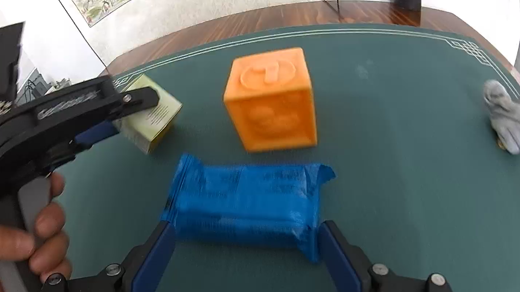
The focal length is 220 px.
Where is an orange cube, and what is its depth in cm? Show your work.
Location: (272, 101)
Edges: (225, 106), (313, 95)
Span in pixels = sqrt((313 - 225)^2 + (106 - 95)^2) = 89 px
Physical span ≈ 5.4 cm
Distance from the camera = focal length * physical span / span in pixels = 220 * 5.4 / 89 = 13.3 cm
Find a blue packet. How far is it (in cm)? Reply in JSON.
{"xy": [247, 200], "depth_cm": 12.2}
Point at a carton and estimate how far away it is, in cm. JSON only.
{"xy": [152, 119], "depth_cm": 17.1}
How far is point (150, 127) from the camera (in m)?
0.169
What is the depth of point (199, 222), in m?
0.125
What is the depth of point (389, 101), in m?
0.161
